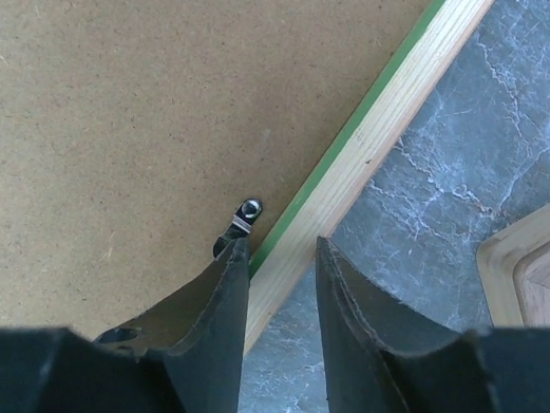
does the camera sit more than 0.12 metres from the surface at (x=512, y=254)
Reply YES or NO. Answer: YES
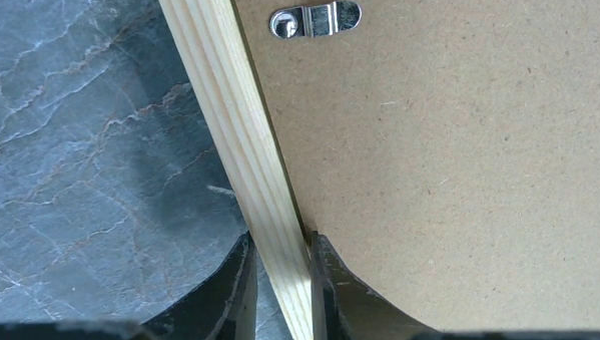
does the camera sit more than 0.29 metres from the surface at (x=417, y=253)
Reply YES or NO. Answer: NO
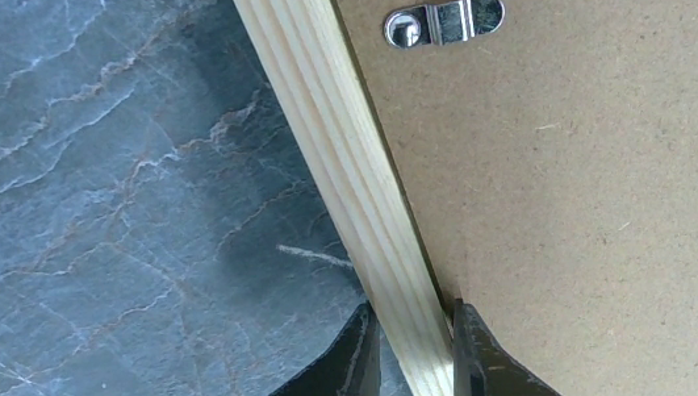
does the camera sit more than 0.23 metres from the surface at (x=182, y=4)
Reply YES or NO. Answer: NO
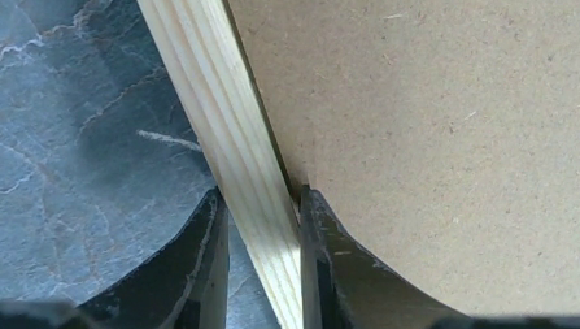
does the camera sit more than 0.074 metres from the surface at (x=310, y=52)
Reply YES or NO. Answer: YES
